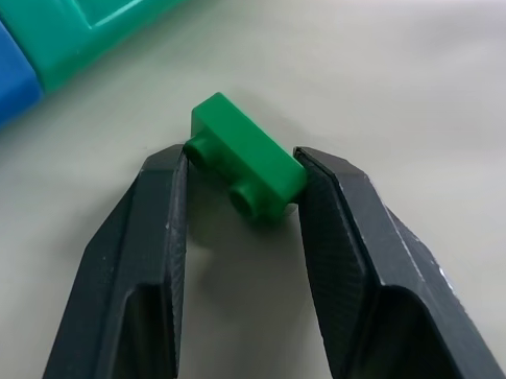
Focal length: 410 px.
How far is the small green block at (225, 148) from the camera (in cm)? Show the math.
Physical size ≈ 3.0 cm
Opposite edges: (191, 117), (287, 204)
Size in pixels = √((287 - 191)² + (204 - 117)²) = 130 px
Depth = focal length × physical size / size in pixels = 410 × 3.0 / 130 = 9.5 cm
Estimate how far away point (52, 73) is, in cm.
8.6
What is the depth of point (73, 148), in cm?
10.5
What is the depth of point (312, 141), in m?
0.113
